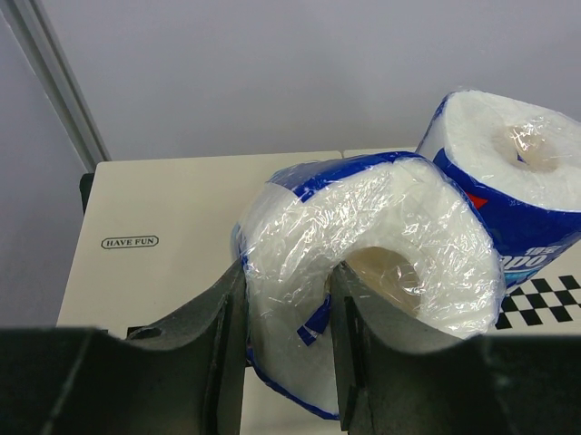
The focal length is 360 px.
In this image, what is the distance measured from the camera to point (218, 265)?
27.0 centimetres

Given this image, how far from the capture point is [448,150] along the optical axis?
0.196 metres

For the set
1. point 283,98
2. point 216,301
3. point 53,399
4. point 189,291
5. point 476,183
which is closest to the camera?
point 53,399

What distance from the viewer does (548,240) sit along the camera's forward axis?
192mm

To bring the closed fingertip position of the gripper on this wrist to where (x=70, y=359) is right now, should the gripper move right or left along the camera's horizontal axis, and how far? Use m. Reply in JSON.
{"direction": "left", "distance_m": 0.019}

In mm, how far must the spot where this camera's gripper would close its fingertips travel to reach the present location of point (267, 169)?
198

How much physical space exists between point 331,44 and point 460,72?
0.579 ft

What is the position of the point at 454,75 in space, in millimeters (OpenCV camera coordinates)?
(211, -191, 470)

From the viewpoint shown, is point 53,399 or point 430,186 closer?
point 53,399

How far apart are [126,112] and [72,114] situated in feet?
0.235

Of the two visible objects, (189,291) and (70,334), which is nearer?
(70,334)

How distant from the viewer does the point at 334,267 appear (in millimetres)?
128

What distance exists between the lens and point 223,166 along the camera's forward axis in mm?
335

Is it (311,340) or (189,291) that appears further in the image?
(189,291)

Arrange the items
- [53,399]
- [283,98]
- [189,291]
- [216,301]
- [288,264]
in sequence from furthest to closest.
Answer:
[283,98]
[189,291]
[288,264]
[216,301]
[53,399]

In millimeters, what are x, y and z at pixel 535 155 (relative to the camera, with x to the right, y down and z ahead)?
(137, -36, 202)

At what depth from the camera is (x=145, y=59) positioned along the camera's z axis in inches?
18.03

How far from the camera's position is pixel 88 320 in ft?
0.774

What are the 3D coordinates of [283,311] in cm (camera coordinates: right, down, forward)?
(-0.4, 3.3, 12.7)

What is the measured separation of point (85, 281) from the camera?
0.831 ft

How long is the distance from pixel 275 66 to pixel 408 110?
198 mm

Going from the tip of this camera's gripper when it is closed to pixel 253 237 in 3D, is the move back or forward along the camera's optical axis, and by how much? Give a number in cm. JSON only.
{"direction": "back", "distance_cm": 2.2}

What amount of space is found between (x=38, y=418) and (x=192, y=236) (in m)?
0.262

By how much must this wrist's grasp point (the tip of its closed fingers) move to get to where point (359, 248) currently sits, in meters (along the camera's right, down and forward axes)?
(0.025, -0.008, -0.020)

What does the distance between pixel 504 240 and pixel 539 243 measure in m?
0.019

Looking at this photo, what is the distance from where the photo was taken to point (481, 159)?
0.193 meters

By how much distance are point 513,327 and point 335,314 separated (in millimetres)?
198
